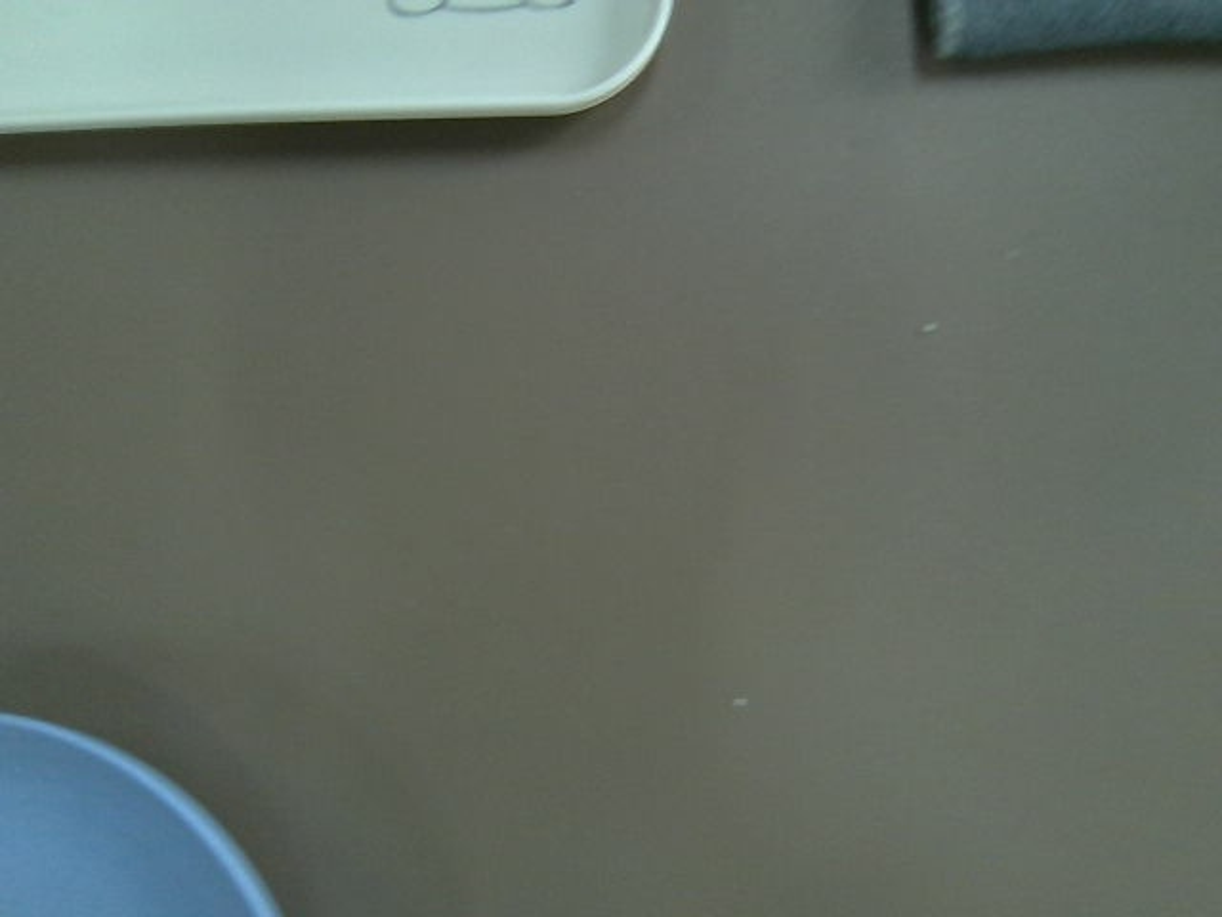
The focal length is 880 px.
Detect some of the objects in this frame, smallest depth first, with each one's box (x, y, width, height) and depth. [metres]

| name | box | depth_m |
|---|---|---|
| blue bowl | [0, 714, 279, 203] | 0.274 |
| white tray | [0, 0, 674, 132] | 0.288 |

